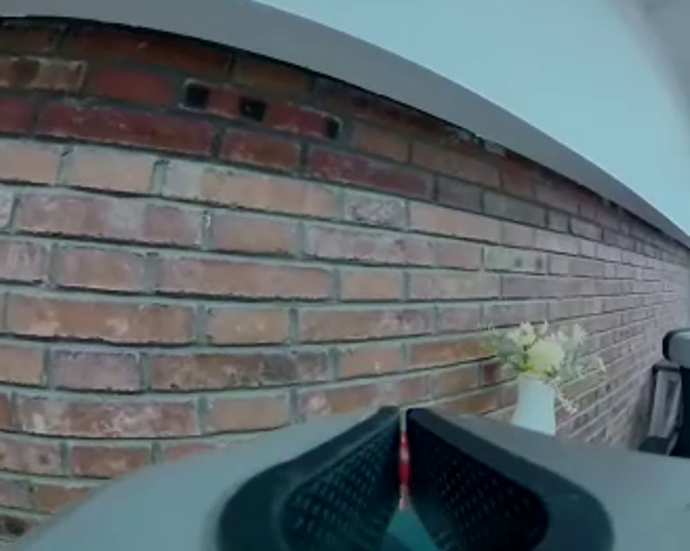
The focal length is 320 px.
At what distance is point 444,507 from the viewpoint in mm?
77

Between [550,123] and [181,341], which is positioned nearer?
[181,341]

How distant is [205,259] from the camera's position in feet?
1.280

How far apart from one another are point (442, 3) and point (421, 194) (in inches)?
12.35

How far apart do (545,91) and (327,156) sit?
44.5 centimetres

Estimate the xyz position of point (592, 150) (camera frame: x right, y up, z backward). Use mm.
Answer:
(551, 283, -553)

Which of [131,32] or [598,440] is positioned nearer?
[131,32]

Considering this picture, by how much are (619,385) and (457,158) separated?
111.5 centimetres

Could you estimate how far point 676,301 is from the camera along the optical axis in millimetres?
1369

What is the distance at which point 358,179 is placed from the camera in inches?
18.69

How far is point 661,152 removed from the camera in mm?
861

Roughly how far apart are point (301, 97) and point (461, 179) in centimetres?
32.7

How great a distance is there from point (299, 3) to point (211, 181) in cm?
23.8

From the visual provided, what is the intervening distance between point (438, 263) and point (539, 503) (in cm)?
51.2

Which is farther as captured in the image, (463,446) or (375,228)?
(375,228)

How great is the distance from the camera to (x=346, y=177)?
0.466 meters

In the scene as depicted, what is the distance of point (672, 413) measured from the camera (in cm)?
106.0

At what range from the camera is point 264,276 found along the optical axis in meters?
0.420

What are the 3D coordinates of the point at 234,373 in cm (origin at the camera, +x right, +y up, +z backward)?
(-14.5, -12.7, -40.4)

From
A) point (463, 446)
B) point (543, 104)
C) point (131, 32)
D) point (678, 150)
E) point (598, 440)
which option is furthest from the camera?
point (678, 150)

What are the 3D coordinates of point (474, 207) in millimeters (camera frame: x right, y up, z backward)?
(251, 134, -577)

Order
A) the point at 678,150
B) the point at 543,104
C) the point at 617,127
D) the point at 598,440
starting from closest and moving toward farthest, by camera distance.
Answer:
the point at 543,104 < the point at 617,127 < the point at 598,440 < the point at 678,150

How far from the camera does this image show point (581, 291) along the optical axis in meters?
0.760
